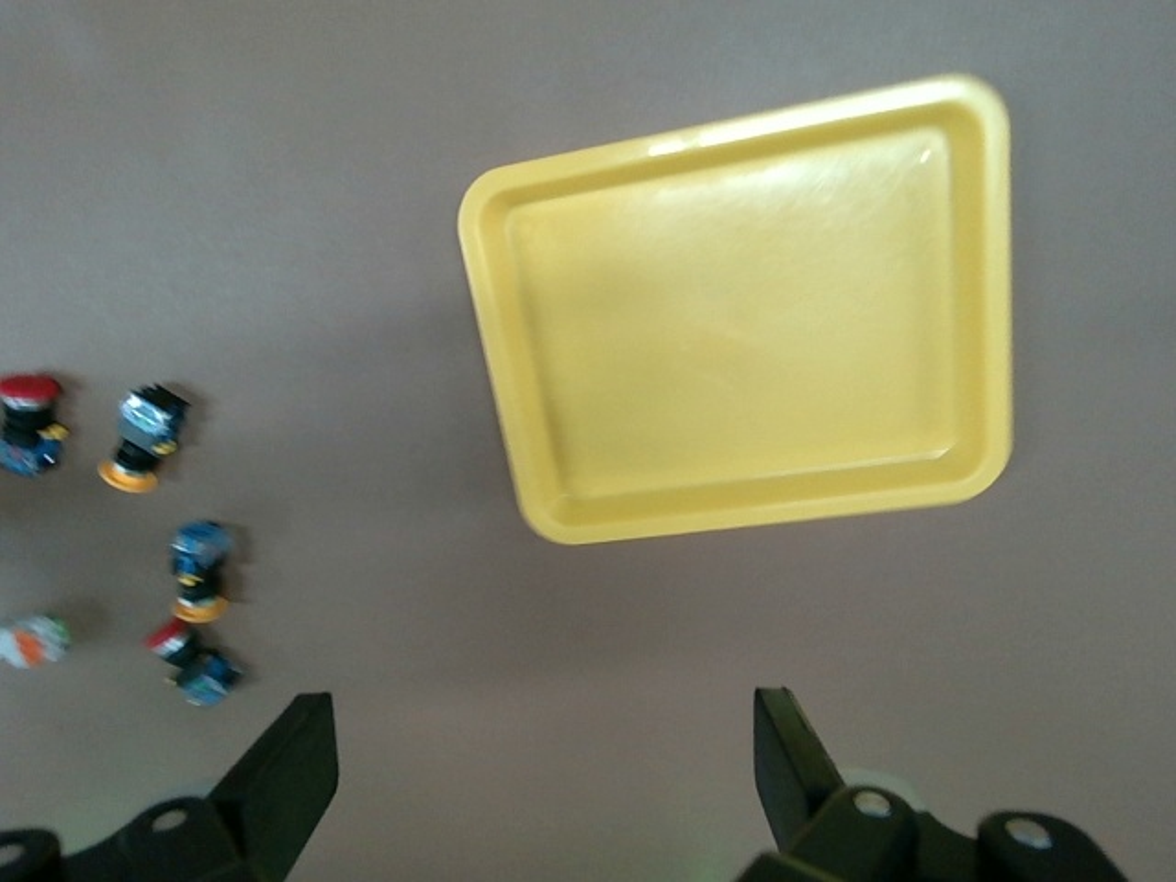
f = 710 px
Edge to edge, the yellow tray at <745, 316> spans 0.332 m.
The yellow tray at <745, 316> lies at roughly 0.480 m from the camera.
